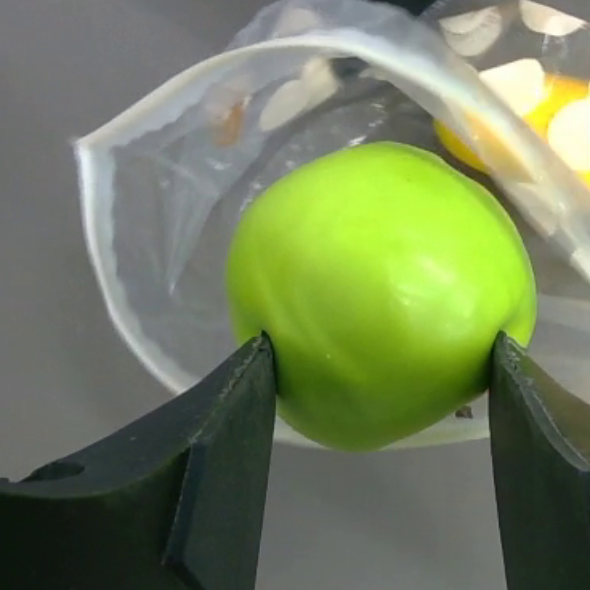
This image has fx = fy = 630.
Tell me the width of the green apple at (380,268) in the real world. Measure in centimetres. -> 6.5 centimetres
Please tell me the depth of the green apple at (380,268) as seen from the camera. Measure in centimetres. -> 13.3 centimetres
